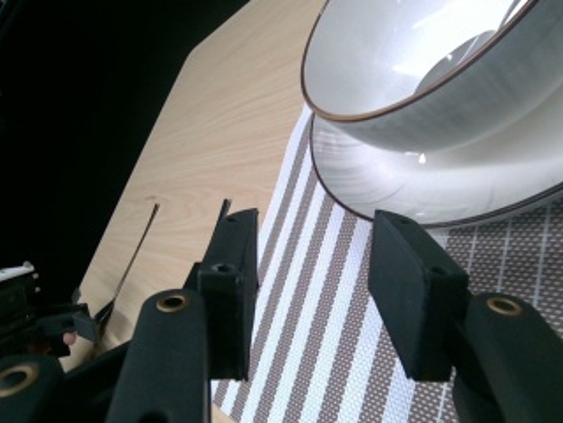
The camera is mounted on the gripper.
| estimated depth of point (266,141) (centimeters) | 34.6 |
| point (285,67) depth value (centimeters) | 38.3 |
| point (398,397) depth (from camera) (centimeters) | 15.8 |
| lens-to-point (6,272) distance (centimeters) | 41.7 |
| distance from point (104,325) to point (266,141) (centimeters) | 31.8 |
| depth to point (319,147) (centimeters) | 22.0 |
